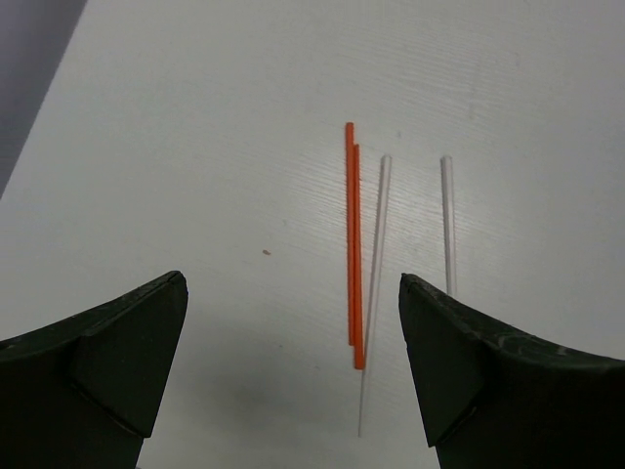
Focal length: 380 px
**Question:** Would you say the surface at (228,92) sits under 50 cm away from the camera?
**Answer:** yes

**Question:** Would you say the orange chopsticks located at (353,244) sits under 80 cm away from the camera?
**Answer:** yes

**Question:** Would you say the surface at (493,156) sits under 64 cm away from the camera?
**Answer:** yes

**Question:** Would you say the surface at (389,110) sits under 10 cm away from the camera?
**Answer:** no

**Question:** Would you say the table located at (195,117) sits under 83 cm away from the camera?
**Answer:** yes

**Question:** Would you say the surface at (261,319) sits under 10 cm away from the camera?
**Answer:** no

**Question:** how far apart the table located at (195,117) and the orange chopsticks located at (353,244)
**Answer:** The 3D distance between the table located at (195,117) and the orange chopsticks located at (353,244) comes to 18.1 cm.

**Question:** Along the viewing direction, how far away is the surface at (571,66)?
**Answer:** The distance from the camera to the surface at (571,66) is 32.5 cm.

